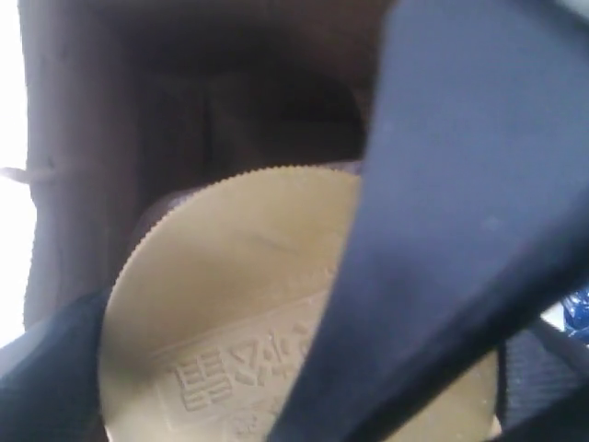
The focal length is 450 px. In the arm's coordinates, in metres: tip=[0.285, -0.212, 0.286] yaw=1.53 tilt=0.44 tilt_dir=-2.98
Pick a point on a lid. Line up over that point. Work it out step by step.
Lid: at (230, 277)
Going straight down, the gripper lands at: (299, 321)
Error right in the image ~ -0.013 m
Error up in the image ~ 0.014 m
Image right, in the arm's axes = (cos(yaw), sin(yaw)) = (cos(1.53), sin(1.53)) = (0.041, 0.999)
Image up, in the arm's axes = (-sin(yaw), cos(yaw)) = (-0.999, 0.041)
Move = error right * image right + error up * image up = -0.013 * (0.041, 0.999) + 0.014 * (-0.999, 0.041) = (-0.015, -0.012) m
Goal = tip + move = (0.285, -0.212) + (-0.015, -0.012) = (0.270, -0.224) m
Distance to move = sqrt((-0.015)**2 + (-0.012)**2) = 0.019 m
Lined up before moving (within 0.02 m)? 0.019 < 0.02, so yes
